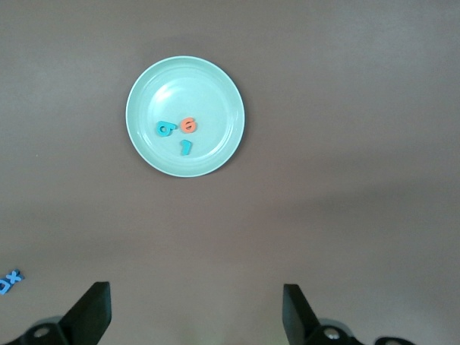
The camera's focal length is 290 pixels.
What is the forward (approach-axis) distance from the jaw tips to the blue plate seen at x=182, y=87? approximately 0.358 m
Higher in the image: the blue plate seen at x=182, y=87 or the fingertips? the blue plate seen at x=182, y=87
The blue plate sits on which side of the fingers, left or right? left
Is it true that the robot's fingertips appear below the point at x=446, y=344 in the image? no
